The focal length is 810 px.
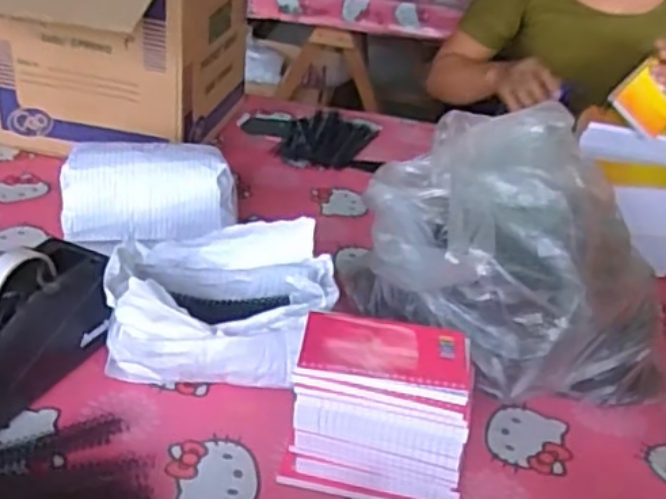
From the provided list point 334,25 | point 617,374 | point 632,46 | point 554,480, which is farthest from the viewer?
point 334,25

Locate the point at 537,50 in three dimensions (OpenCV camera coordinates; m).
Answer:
(0.349, -0.339, 1.390)

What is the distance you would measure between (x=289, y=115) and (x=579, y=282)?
2.491 feet

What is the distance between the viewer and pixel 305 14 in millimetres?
2337

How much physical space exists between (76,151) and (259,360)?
37.4 cm

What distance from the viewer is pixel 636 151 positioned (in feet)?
3.645

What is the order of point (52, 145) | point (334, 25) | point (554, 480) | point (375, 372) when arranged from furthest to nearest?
1. point (334, 25)
2. point (52, 145)
3. point (554, 480)
4. point (375, 372)

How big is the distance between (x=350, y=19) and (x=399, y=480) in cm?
187.3

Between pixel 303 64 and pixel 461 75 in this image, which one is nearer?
pixel 461 75

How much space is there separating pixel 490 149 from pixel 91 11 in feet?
2.352

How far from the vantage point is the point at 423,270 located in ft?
2.466

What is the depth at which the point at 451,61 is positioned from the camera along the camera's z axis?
4.844 feet

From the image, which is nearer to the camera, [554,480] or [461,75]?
[554,480]

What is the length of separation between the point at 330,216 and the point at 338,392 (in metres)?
0.464

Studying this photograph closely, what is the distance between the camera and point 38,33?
1.065 metres

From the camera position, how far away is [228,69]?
49.49 inches

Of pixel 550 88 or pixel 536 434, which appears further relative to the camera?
pixel 550 88

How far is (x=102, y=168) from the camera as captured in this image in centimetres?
90.7

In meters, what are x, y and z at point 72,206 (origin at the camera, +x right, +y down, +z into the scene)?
(-0.295, -0.048, 0.901)

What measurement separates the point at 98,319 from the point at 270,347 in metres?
0.172

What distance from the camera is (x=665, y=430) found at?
0.760 metres

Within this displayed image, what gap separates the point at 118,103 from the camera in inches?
43.80

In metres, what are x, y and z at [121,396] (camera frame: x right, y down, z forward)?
(-0.192, 0.133, 0.723)
